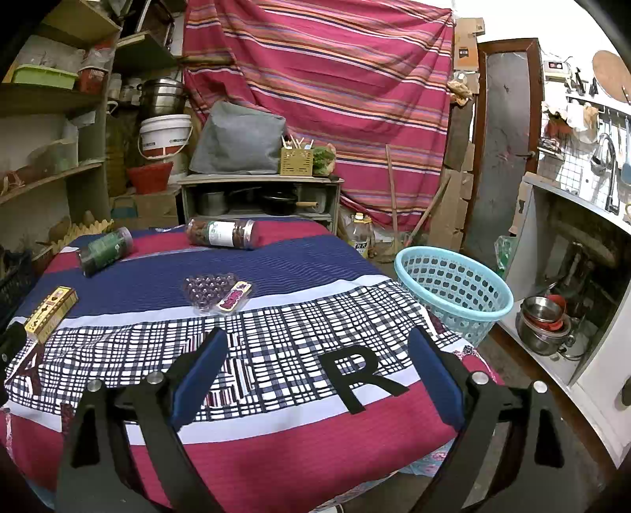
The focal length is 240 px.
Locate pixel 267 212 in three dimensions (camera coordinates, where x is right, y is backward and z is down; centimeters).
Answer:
(-24.3, -117.9, -23.6)

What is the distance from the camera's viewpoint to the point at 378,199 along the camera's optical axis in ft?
5.381

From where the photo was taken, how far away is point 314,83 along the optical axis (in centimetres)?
119.3

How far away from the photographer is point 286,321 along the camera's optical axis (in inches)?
11.39

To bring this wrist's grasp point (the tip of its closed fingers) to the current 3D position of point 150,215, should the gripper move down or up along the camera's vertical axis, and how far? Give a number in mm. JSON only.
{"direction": "up", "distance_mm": 221}

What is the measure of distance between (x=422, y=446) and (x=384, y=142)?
5.657 feet

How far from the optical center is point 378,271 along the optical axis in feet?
1.357

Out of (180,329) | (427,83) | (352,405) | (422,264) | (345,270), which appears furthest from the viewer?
(427,83)

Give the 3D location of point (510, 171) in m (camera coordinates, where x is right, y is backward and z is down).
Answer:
(1.338, -1.191, -0.609)

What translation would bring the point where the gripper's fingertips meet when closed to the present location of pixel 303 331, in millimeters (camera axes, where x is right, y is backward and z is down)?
(-15, -146, 47)

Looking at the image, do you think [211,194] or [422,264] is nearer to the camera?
[422,264]

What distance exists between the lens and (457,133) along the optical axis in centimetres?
152.9

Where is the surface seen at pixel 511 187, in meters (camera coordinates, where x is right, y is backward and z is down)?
(1.334, -1.210, -0.491)

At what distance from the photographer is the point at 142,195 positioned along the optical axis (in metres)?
0.807

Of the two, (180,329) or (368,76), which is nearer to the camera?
(180,329)

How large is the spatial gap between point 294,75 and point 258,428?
5.149 feet

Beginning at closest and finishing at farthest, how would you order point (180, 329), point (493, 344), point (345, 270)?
point (180, 329) < point (345, 270) < point (493, 344)

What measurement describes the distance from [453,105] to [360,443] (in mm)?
2220

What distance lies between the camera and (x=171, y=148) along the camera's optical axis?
3.233 feet

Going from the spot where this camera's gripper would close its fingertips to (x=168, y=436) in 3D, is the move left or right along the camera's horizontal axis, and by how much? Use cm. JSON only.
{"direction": "left", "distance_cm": 4.1}

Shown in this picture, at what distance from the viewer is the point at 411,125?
1.483 meters

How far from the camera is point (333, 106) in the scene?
4.245 ft

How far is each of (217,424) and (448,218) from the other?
206.4 cm

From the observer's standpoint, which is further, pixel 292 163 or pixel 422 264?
pixel 292 163

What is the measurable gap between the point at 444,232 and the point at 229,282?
1928mm

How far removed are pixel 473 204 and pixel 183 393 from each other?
2034mm

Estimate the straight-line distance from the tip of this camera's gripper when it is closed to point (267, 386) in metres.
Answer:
0.121
